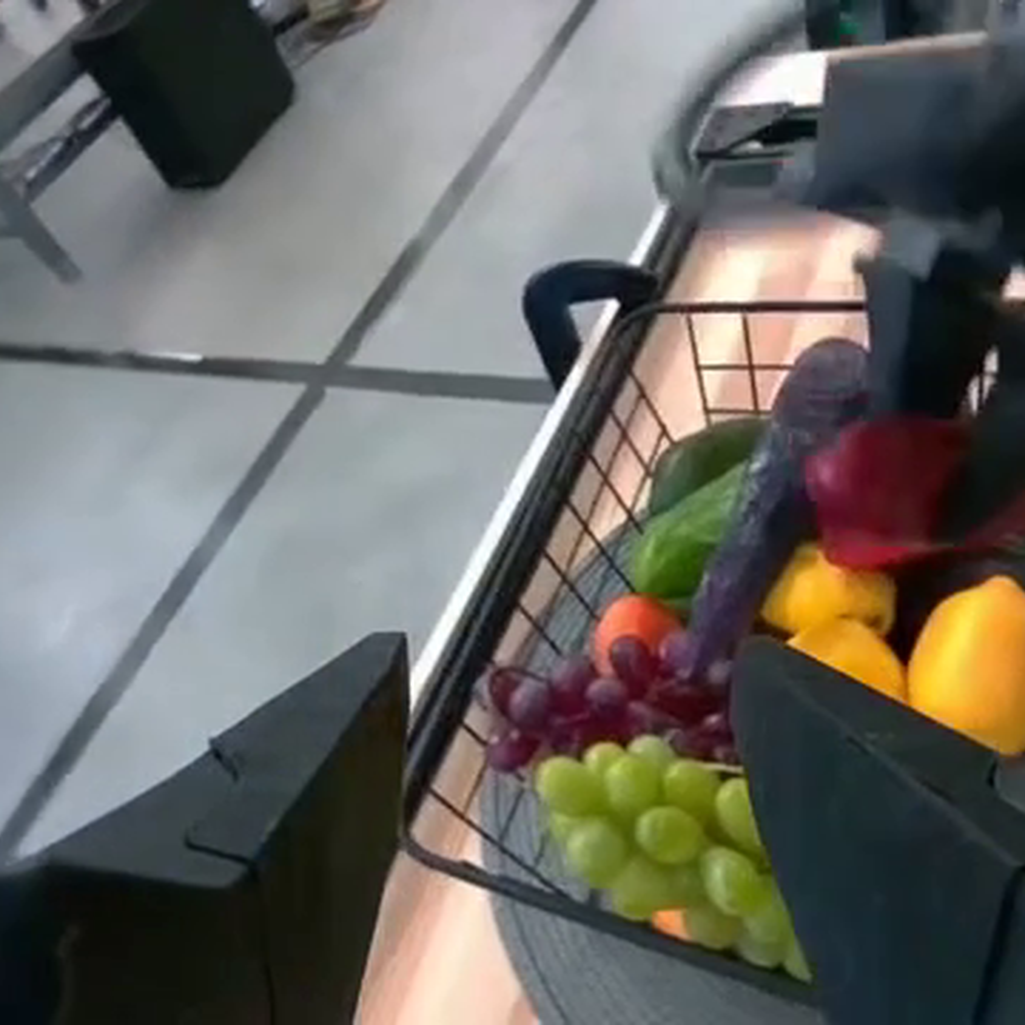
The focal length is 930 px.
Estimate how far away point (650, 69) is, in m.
2.62
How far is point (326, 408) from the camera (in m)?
2.16
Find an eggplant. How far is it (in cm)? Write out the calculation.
Pixel: (824, 394)
Endpoints: (717, 658), (847, 339)
Span in the image = sqrt((847 - 717)^2 + (658 - 339)^2) = 344 px
True span: about 14.1 cm
Depth = focal length * true span / span in the image = 930 * 14.1 / 344 = 38.1 cm
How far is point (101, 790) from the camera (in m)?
1.69
